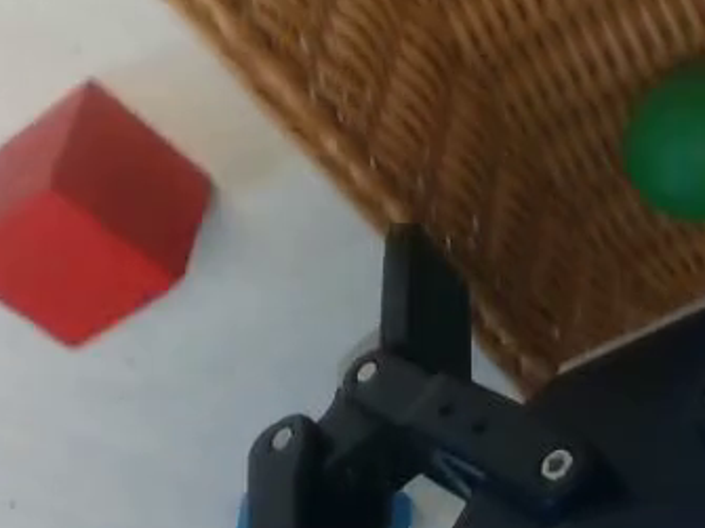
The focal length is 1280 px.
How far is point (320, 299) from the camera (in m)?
0.442
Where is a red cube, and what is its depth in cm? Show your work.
Position in the image: (81, 221)
Opposite edges: (10, 307), (156, 132)
Span in pixels = √((156 − 10)² + (307 − 132)²) = 228 px
True span ≈ 6.7 cm
Distance from the camera = focal length × true span / span in pixels = 1280 × 6.7 / 228 = 37.6 cm
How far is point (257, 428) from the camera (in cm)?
49.4
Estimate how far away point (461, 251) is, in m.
0.342
